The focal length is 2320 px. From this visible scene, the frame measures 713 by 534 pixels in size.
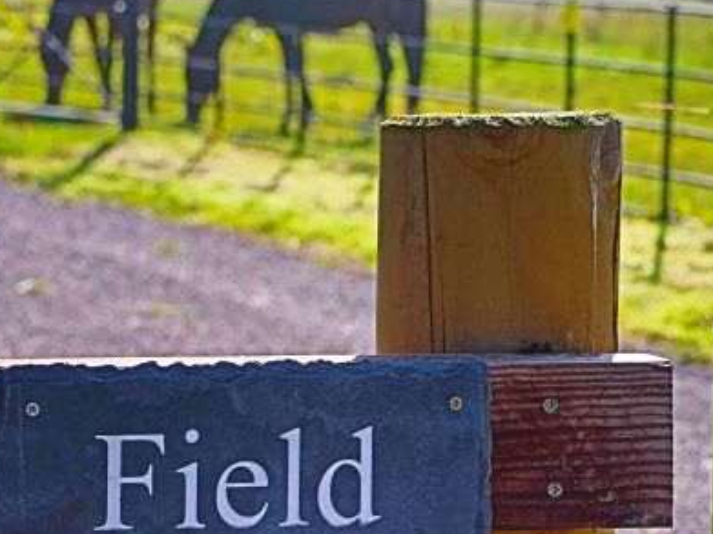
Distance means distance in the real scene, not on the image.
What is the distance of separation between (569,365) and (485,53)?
12371 mm

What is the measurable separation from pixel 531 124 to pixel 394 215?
170 millimetres

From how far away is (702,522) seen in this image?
265 inches

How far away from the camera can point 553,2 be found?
13571 millimetres

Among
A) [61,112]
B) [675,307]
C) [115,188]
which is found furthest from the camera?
[61,112]

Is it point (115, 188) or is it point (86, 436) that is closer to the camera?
point (86, 436)

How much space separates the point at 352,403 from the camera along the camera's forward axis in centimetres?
214

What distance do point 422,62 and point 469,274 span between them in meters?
17.6

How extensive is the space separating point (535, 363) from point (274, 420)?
266mm

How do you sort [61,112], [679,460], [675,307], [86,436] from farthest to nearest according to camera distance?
[61,112] → [675,307] → [679,460] → [86,436]

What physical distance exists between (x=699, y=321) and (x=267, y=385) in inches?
294

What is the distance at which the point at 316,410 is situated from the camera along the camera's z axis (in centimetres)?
213

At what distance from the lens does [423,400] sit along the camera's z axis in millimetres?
2161

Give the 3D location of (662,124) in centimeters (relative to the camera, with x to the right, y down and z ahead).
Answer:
(173, -81, 1319)

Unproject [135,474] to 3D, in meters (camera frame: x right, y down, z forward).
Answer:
(-0.20, 0.19, 2.10)

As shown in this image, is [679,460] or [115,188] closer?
[679,460]

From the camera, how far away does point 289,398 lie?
2130mm

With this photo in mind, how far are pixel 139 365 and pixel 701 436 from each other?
5.80 metres

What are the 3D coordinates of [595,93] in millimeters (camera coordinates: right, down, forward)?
(2345, -1701, 22864)

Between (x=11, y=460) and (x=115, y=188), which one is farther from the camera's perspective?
(x=115, y=188)

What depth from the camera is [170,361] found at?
6.93ft

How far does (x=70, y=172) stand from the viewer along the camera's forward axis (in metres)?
14.5

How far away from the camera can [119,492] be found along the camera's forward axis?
6.87 feet
